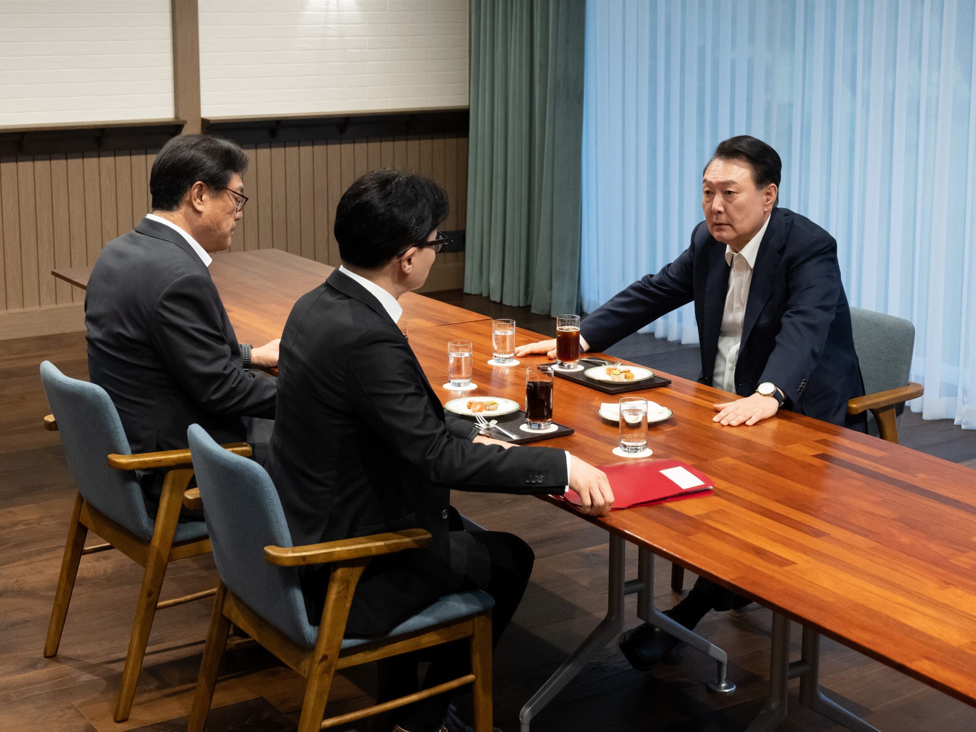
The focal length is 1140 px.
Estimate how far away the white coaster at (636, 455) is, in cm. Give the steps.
Edge pixels: (612, 451), (653, 453)
Real size ≈ 9.0 cm
Apparent size = √((653 - 612)² + (453 - 451)²) = 41 px
Depth = focal length × real size / apparent size = 1140 × 9.0 / 41 = 250.2 cm
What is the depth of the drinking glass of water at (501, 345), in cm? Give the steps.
Edge pixels: (504, 318), (503, 365)
Real size ≈ 13.6 cm
Apparent size = √((504 - 503)² + (365 - 318)²) = 47 px
Depth = focal length × real size / apparent size = 1140 × 13.6 / 47 = 329.9 cm
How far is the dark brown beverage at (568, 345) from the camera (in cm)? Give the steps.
Edge pixels: (568, 326), (568, 363)
Real size ≈ 10.3 cm
Apparent size = 363 - 326 = 37 px
Depth = focal length × real size / apparent size = 1140 × 10.3 / 37 = 317.4 cm
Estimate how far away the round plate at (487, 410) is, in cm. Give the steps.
Edge pixels: (444, 406), (519, 406)
Real size ≈ 18.3 cm
Apparent size = 519 - 444 = 75 px
Depth = focal length × real size / apparent size = 1140 × 18.3 / 75 = 278.2 cm
